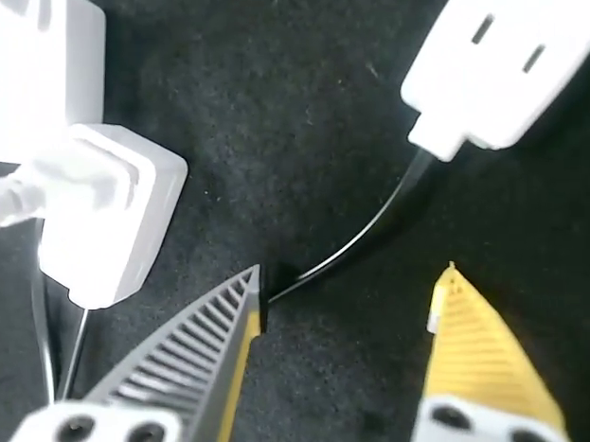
Q1. Camera-to-outlet socket seen at (500, 58) range (inches)?
A1. 3.4 in

Q2. What's the camera depth reading for the surface at (325, 36) (inches)?
A2. 4.6 in

Q3. Not the pixel distance, the real one: how far is the surface at (583, 257) from the outlet socket seen at (500, 58) (inches)?
A3. 2.2 in

